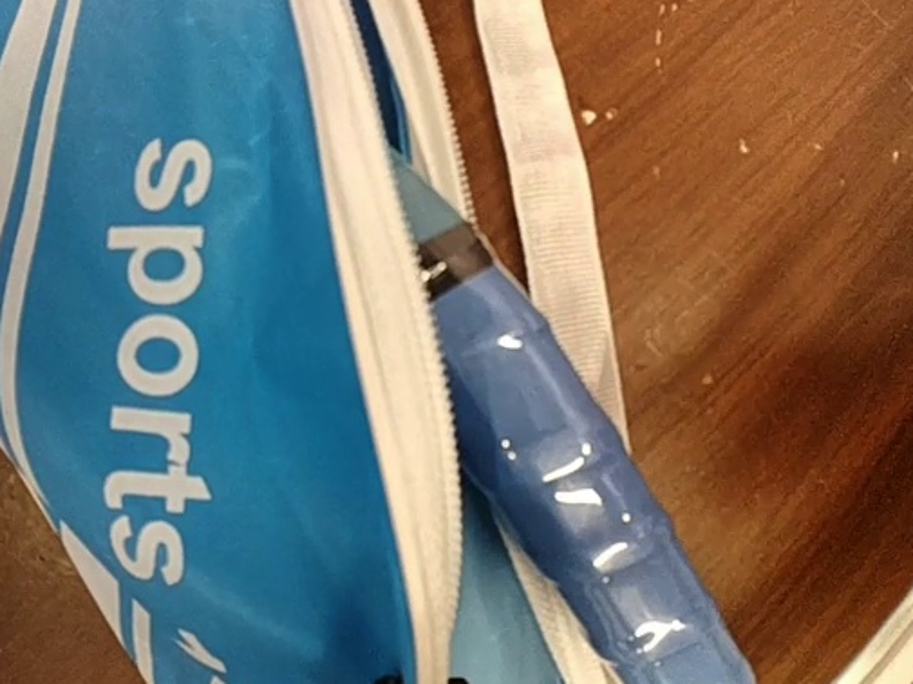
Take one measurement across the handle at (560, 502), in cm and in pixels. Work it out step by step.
Physical size ~ 2.5 cm
Endpoints: (510, 536), (630, 457)
Apparent size = sqrt((630 - 510)**2 + (536 - 457)**2) = 144 px
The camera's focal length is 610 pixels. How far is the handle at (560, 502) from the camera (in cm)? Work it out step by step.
Distance from the camera = focal length * physical size / apparent size = 610 * 2.5 / 144 = 10.6 cm
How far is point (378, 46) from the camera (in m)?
0.112
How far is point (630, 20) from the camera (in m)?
0.129
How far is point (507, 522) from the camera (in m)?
0.105
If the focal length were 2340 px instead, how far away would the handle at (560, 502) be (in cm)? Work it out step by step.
Distance from the camera = focal length * physical size / apparent size = 2340 * 2.5 / 144 = 40.6 cm
